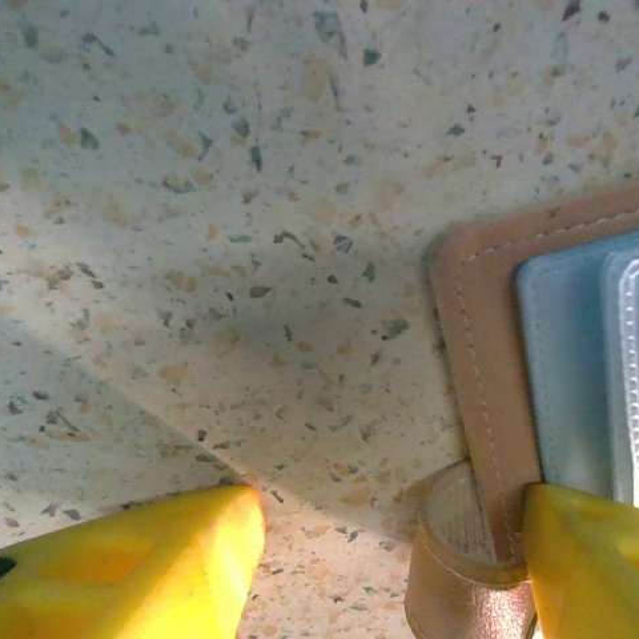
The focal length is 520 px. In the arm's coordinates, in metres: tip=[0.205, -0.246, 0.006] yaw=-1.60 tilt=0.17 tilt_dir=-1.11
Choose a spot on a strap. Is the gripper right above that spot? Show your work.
Strap: pixel (463, 595)
Going straight down, the gripper lands at: (386, 508)
Error right in the picture ~ 0.012 m
Error up in the picture ~ -0.010 m
Picture right, in the arm's axes = (cos(yaw), sin(yaw)) = (cos(-1.60), sin(-1.60)) = (-0.029, -1.000)
Picture up, in the arm's axes = (-sin(yaw), cos(yaw)) = (1.000, -0.029)
Move = error right * picture right + error up * picture up = 0.012 * (-0.029, -1.000) + (-0.010) * (1.000, -0.029) = (-0.010, -0.012) m
Goal = tip + move = (0.205, -0.246) + (-0.010, -0.012) = (0.195, -0.258) m
Distance to move = sqrt((-0.010)**2 + (-0.012)**2) = 0.016 m
Lined up (within 0.02 m)? 0.016 < 0.02, so yes
